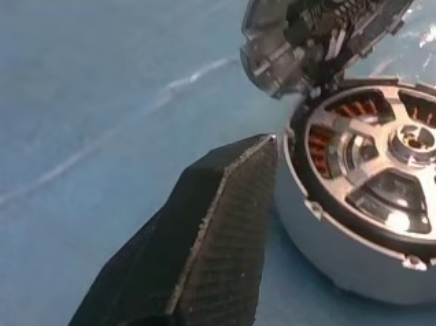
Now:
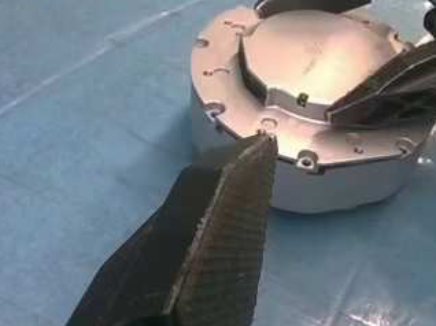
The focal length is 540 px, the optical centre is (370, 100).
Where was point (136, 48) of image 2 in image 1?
[197, 100]
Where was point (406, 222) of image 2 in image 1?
out of view
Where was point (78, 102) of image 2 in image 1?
[141, 160]
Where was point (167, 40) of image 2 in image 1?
[228, 92]
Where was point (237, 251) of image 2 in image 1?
on the gripper
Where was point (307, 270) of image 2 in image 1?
out of view
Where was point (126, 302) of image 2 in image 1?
on the gripper
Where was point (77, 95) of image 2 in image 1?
[139, 152]
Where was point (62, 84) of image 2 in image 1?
[123, 138]
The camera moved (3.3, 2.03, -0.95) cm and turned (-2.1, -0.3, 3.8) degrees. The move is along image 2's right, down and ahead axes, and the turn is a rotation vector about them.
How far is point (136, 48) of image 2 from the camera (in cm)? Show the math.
In image 1: (197, 100)
Lens distortion: small
Corrected for the turn = (197, 100) rotated by (2.1, 0.3, -3.8) degrees = (200, 92)
Parallax in x = 200 - 136 = 64 px
Pixels from centre = 200 - 370 = -170 px
Depth = (focal length * move right - pixels from centre * move ahead) / parallax = (540 * 3.3 - (-170) * (-0.95)) / 64 = (1782 - 161.5) / 64 = 1620.5 / 64 = 25.3 cm
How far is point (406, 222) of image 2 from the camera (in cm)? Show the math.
In image 1: out of view, so can't triangulate
Depth: about 20.0 cm
